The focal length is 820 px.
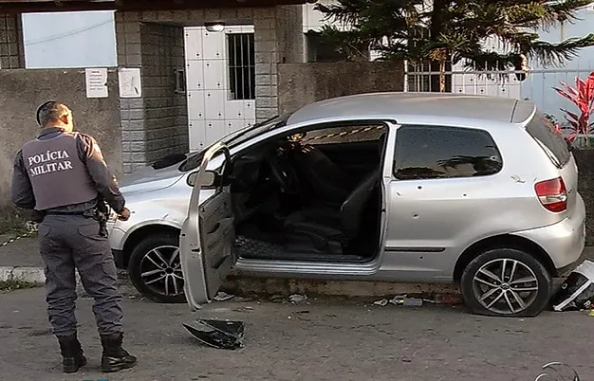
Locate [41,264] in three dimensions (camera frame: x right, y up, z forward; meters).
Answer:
(-2.50, -0.73, 8.07)

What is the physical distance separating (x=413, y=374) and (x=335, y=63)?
15.6ft

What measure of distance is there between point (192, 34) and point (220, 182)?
9758 mm

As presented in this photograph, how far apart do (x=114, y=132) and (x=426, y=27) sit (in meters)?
3.78

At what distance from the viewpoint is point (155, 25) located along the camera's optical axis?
380 inches

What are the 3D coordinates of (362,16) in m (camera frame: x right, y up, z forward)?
(0.73, 1.94, 9.17)

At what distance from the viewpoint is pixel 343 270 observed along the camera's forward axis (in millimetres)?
6555

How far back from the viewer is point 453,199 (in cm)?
628

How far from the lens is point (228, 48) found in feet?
49.8

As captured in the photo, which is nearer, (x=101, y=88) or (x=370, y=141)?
(x=370, y=141)

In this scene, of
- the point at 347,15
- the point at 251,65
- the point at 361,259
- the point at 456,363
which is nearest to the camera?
the point at 456,363

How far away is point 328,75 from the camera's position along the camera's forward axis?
920 centimetres

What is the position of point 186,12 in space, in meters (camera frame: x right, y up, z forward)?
(-1.25, 2.01, 9.32)

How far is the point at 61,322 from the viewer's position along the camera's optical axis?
17.7 ft

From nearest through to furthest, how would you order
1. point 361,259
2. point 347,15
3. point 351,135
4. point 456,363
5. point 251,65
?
point 456,363 → point 361,259 → point 351,135 → point 347,15 → point 251,65

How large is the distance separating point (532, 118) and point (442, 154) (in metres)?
0.82

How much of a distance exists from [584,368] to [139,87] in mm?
5954

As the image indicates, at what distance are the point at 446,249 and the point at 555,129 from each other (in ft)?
5.31

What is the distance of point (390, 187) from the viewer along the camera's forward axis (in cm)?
637

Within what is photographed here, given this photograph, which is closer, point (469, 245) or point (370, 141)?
point (469, 245)

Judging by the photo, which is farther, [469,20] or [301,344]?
[469,20]

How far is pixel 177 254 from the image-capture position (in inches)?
266

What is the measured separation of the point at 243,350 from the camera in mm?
5867
